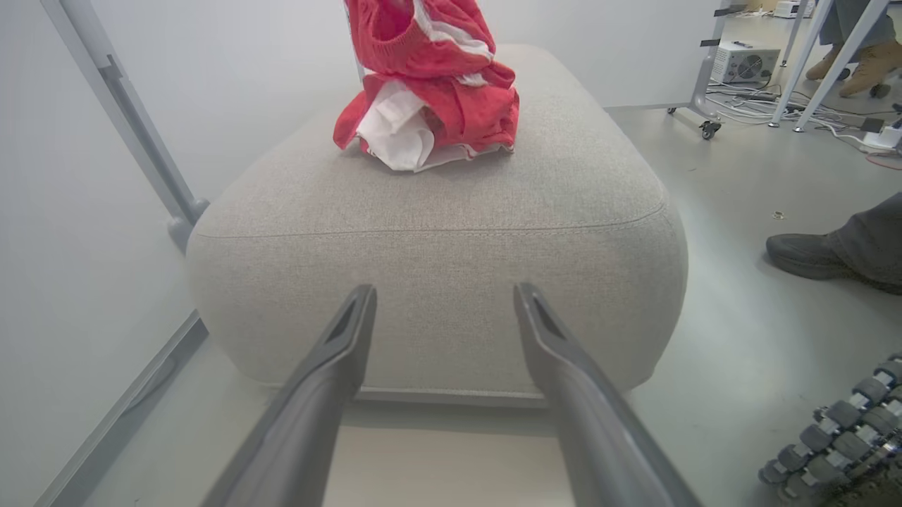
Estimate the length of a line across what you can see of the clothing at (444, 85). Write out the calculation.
Physical span ≈ 14.5 cm
Opposite edges: (363, 85), (514, 85)
Span in the image = 514 - 363 = 151 px
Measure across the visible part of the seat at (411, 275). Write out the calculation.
Physical span ≈ 53.2 cm
Opposite edges: (222, 347), (660, 181)
Span in the image = sqrt((660 - 222)^2 + (347 - 181)^2) = 468 px
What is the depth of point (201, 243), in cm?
37.1
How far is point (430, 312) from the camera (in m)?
0.34
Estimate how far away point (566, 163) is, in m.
0.35
